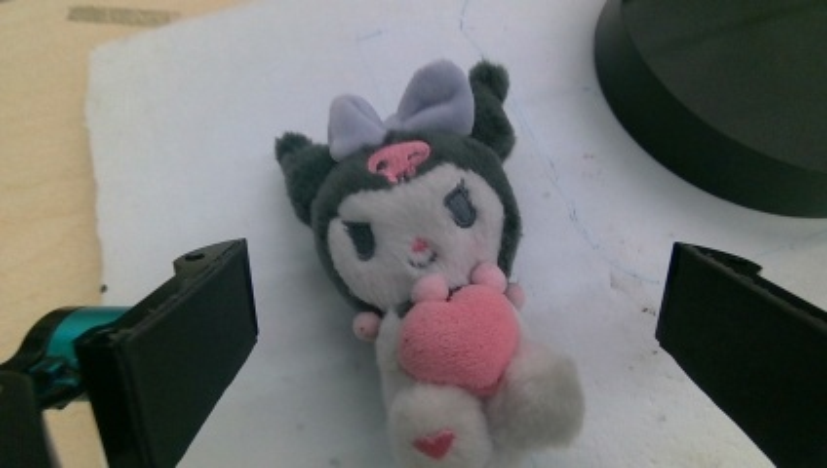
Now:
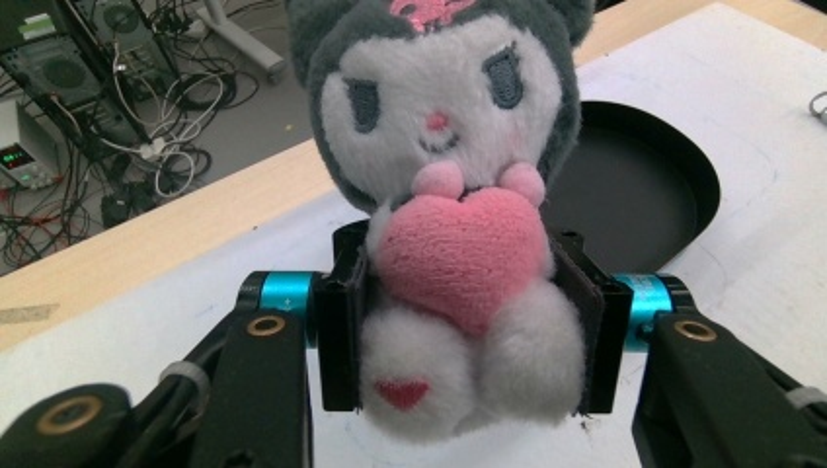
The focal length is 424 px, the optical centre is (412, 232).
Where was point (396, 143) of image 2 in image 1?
moved
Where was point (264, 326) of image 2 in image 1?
on the gripper
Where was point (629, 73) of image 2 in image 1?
out of view
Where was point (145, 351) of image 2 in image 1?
[287, 69]
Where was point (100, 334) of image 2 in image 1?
[231, 40]
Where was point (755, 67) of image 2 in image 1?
out of view
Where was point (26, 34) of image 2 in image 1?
out of view
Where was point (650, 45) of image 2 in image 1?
out of view
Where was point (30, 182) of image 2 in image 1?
out of view
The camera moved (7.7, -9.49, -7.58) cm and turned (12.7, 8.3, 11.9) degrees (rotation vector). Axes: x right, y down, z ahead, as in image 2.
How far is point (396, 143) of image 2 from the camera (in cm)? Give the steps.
Match in image 1: it moved, so can't triangulate
Estimated depth ≈ 6.8 cm
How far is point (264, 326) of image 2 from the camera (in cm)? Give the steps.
Match in image 1: it moves with the camera, so can't triangulate
Estimated depth ≈ 7.0 cm
